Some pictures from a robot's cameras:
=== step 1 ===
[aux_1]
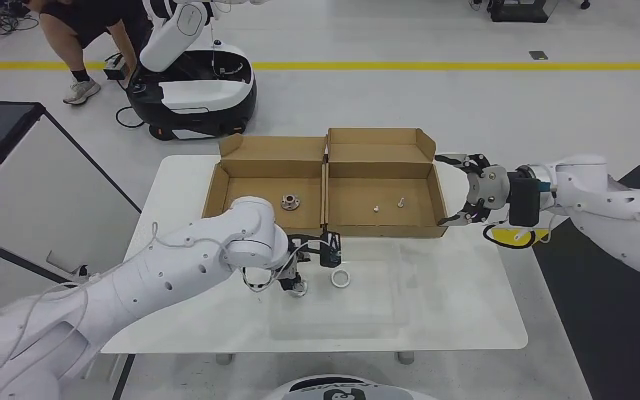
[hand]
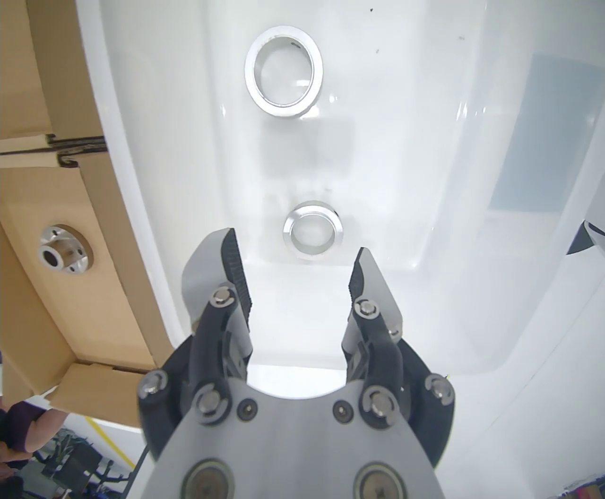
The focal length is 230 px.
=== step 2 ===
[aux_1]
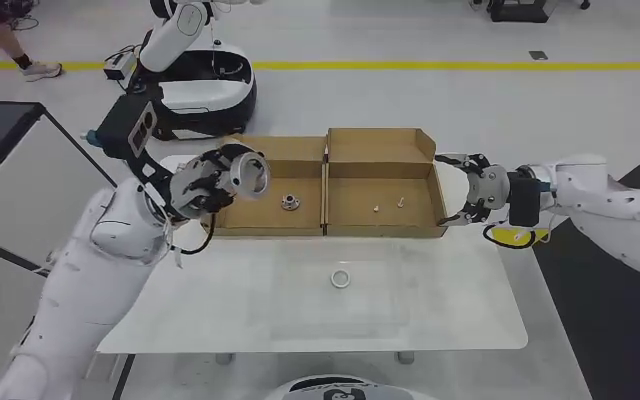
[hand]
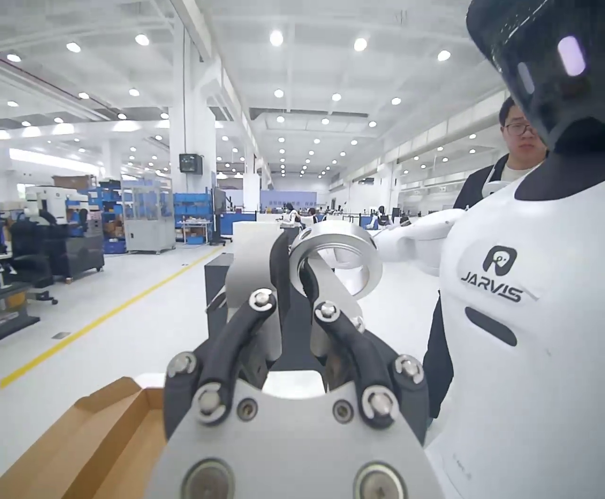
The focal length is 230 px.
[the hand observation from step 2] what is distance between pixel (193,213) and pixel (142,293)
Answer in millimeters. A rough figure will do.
3807 mm
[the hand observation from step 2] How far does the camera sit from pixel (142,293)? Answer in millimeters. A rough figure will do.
3241 mm
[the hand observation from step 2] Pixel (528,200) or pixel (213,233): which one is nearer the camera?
pixel (528,200)
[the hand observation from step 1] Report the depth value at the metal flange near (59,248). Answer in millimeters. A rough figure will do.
210 mm
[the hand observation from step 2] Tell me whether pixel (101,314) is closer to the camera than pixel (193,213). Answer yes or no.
yes
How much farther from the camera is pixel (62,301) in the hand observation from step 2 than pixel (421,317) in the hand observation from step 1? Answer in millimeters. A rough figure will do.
2538 mm
